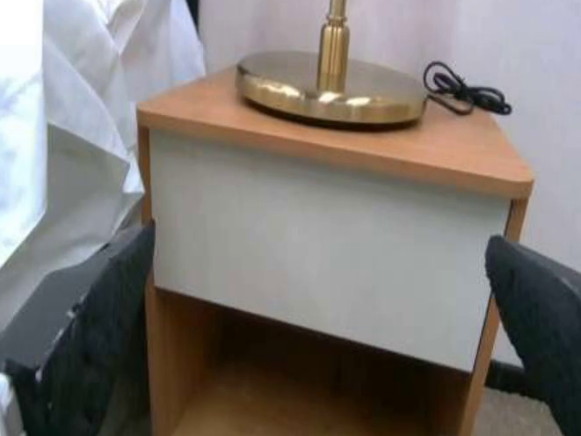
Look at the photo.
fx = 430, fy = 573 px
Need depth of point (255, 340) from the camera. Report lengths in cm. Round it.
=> About 79 cm
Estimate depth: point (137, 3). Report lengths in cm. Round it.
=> About 53 cm
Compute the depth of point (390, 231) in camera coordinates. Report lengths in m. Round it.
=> About 0.41 m
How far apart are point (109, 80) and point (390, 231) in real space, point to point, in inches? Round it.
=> About 10 in
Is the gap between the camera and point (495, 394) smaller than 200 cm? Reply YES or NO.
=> YES
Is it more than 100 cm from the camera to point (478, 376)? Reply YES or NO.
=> NO
